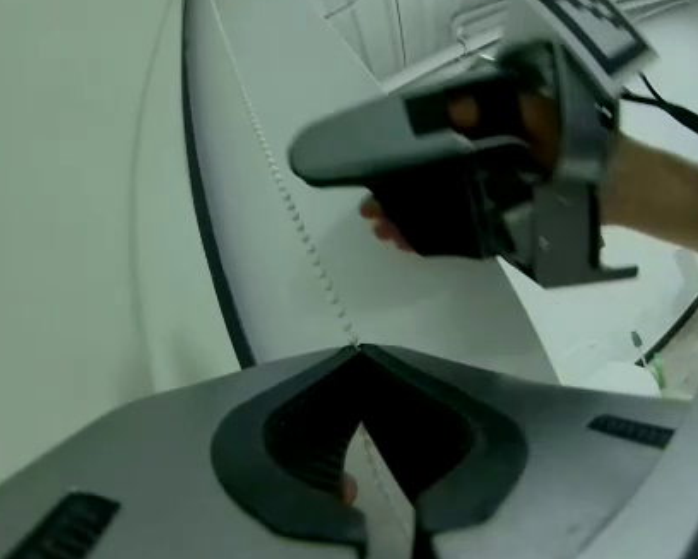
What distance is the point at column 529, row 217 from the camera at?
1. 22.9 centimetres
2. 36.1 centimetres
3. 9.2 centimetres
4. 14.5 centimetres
3.

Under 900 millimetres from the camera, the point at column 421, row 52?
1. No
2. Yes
1.

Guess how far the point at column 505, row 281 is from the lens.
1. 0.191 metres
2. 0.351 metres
1.

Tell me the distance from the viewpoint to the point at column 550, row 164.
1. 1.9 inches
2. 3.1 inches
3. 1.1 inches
2.

